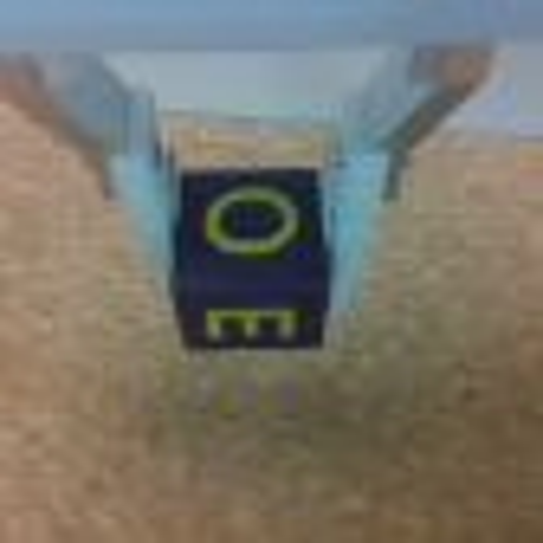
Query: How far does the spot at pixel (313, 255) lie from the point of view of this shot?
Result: around 16.4 cm
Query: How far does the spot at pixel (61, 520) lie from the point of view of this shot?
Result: around 23.3 cm
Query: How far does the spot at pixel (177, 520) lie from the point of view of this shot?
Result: around 23.5 cm
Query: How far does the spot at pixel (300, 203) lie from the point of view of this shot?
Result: around 17.3 cm
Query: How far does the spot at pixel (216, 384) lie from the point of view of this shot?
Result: around 26.3 cm
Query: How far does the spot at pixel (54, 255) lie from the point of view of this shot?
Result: around 29.5 cm
